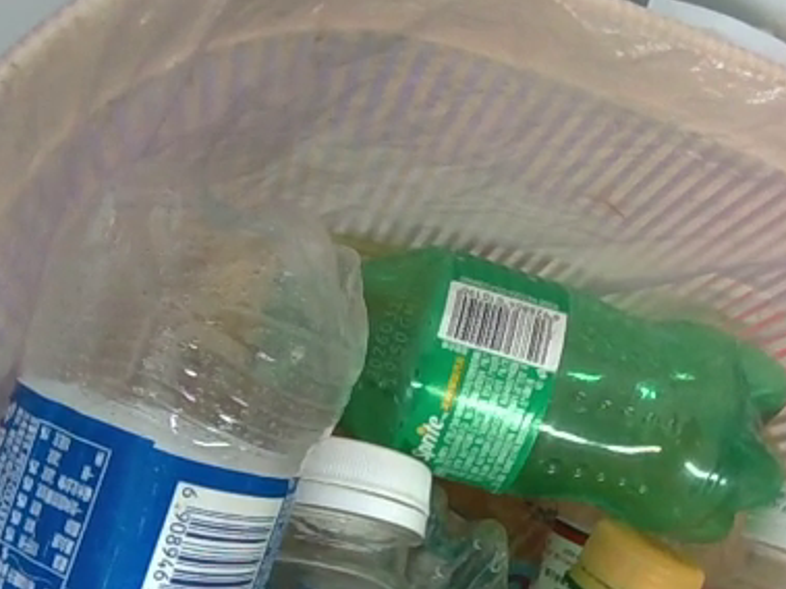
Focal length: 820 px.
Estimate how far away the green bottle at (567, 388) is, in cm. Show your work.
Physical span ≈ 5.6 cm
Edges: (536, 497), (595, 296)
Span in the image = √((595 - 536)² + (497 - 296)²) = 209 px
Depth = focal length × physical span / span in the image = 820 × 5.6 / 209 = 22.0 cm
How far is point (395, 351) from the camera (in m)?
0.206
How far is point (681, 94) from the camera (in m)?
0.167
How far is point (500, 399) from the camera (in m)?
0.203
